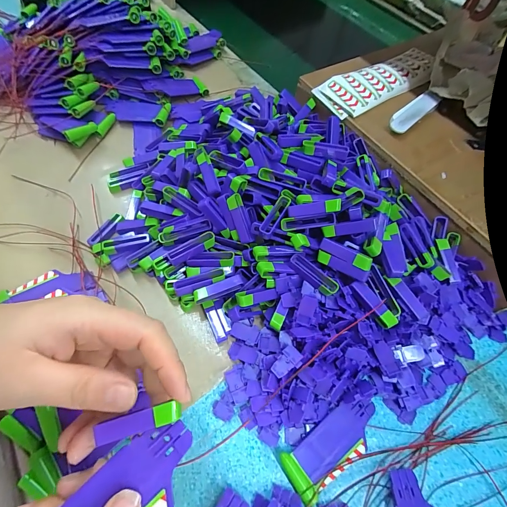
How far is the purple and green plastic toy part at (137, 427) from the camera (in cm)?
15.2
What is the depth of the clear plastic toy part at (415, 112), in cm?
34.9
